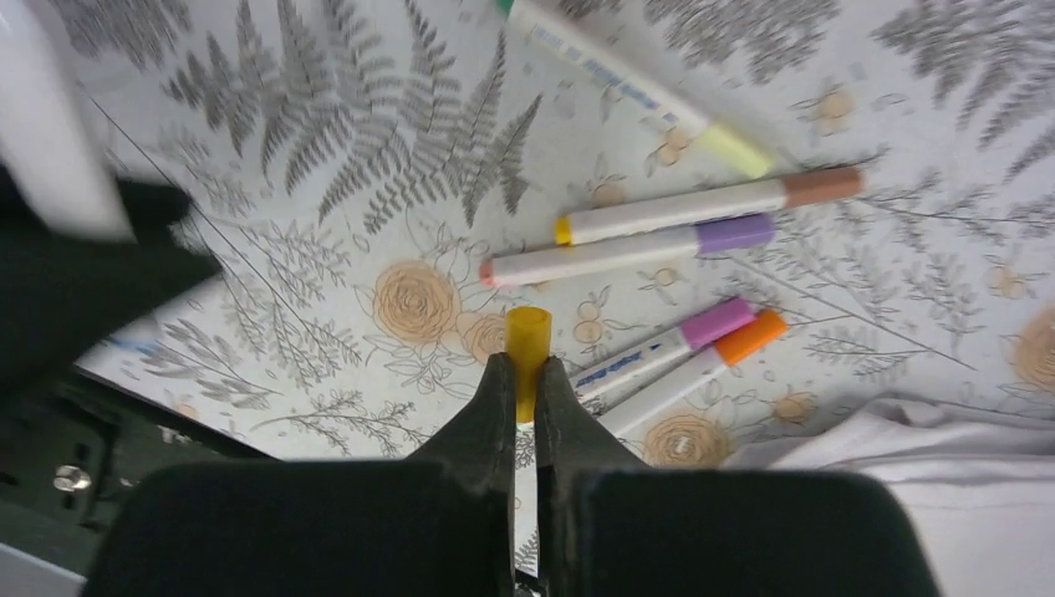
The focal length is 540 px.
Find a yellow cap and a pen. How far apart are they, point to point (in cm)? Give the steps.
Yellow cap: pixel (730, 146), depth ≈ 20.9 cm
Pen: pixel (529, 268), depth ≈ 22.9 cm
Offset across the image ≈ 9.1 cm
Depth offset = 22.9 - 20.9 = 2.0 cm
Total distance = √(offset across the image² + depth offset²) = √(9.1² + 2.0²) = 9.3 cm
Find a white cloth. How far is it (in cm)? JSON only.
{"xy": [961, 460], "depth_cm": 23.4}
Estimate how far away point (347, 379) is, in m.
0.263
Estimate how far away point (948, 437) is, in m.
0.237
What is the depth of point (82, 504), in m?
0.287
